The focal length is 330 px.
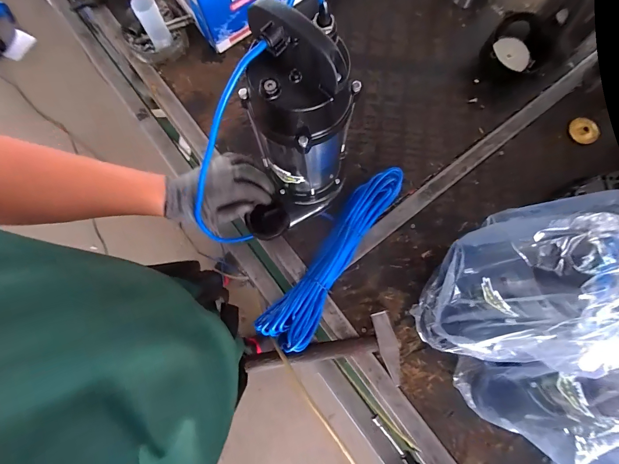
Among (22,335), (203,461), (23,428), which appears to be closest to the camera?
(23,428)

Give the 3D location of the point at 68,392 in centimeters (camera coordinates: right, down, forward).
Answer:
(-15.5, 10.3, 21.1)

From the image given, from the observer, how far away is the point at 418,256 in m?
0.644

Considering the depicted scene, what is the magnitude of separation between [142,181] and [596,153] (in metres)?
0.858

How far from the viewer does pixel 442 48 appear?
29.04 inches

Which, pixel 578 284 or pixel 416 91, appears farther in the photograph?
pixel 416 91

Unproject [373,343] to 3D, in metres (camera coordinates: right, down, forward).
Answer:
(0.114, 0.200, 0.589)

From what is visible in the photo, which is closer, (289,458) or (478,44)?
(478,44)

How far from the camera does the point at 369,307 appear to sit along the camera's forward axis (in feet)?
2.036

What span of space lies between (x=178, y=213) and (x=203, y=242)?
976 mm

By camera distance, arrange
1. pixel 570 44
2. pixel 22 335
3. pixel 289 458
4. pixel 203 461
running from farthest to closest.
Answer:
pixel 289 458 → pixel 570 44 → pixel 203 461 → pixel 22 335

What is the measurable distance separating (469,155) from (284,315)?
19.55 inches

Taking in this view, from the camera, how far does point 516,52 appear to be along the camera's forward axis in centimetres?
69.0

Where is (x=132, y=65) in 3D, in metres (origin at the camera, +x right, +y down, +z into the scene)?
(-0.414, -0.390, 0.770)

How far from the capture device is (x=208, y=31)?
69.3 centimetres

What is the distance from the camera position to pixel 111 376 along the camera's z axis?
23.9 centimetres

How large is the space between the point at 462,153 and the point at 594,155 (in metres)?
0.268

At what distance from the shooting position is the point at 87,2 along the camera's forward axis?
2.555 ft

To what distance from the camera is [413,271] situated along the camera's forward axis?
63.9 centimetres

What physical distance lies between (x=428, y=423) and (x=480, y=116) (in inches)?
24.30

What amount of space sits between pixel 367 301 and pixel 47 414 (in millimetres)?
504

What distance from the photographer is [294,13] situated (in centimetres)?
29.7

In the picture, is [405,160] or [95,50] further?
[95,50]
